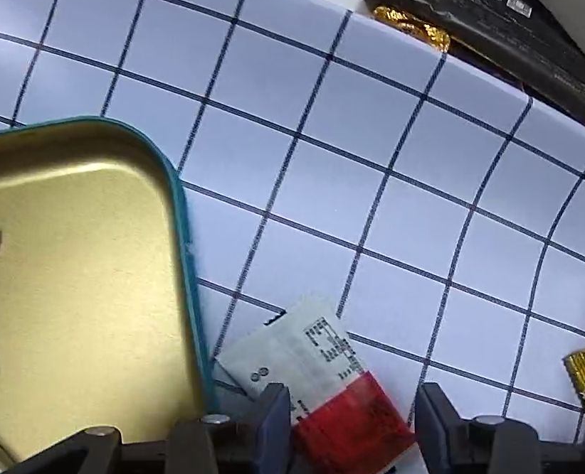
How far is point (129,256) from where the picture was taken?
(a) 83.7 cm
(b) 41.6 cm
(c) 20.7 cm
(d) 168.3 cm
c
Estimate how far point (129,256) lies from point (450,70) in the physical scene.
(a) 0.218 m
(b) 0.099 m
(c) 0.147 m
c
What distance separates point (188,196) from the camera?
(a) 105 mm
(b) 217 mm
b
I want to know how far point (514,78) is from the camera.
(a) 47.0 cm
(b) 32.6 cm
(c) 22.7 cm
c
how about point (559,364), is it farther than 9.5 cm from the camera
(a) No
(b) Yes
b
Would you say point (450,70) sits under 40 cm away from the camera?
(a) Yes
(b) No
a
